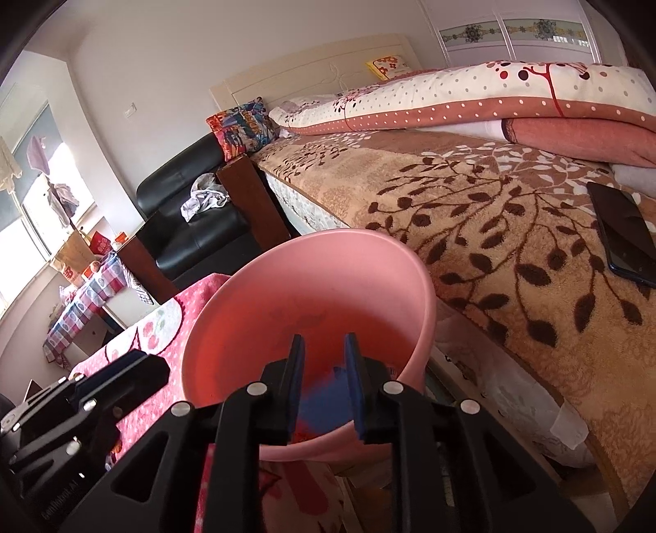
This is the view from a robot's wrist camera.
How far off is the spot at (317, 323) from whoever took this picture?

approximately 338mm

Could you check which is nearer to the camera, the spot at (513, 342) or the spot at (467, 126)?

the spot at (513, 342)

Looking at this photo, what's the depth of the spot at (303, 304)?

approximately 320mm

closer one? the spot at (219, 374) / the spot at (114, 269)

the spot at (219, 374)

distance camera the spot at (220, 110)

approximately 1376mm

